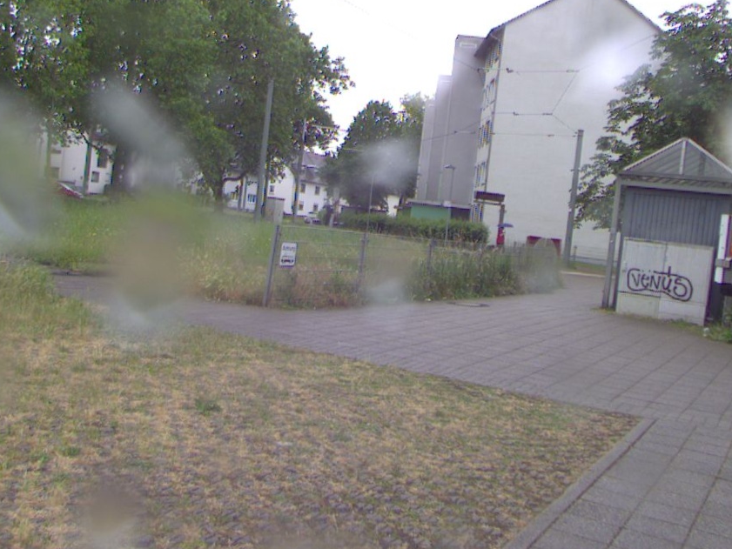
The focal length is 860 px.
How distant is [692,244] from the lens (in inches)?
617

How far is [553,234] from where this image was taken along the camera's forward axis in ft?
181

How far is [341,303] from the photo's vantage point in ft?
43.0

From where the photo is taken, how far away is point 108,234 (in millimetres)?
17757

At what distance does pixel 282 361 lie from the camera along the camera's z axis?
810cm

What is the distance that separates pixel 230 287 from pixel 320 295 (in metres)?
1.50

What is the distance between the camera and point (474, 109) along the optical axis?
208 feet

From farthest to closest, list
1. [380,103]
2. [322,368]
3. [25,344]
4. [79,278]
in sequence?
[380,103]
[79,278]
[322,368]
[25,344]

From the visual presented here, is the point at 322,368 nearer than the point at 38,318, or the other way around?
the point at 322,368

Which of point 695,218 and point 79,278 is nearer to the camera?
point 79,278

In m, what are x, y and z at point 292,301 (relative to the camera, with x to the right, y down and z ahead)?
(-1.07, 0.36, 12.26)

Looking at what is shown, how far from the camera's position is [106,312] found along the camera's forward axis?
9.64 meters

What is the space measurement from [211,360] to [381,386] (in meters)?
1.54

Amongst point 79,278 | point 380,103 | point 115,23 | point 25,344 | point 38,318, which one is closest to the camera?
point 25,344

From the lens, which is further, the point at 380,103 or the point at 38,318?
the point at 380,103

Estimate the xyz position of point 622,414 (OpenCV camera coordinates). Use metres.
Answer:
(2.17, 1.14, 7.45)

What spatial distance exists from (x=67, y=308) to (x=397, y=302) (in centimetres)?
635

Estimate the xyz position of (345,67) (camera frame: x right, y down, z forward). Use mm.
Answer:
(-1205, -11254, 47889)

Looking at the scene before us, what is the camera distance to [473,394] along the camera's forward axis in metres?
7.62

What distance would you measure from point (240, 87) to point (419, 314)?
36355 mm

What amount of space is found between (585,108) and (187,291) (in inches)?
1831

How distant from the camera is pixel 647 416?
24.4ft

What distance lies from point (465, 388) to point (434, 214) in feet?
180
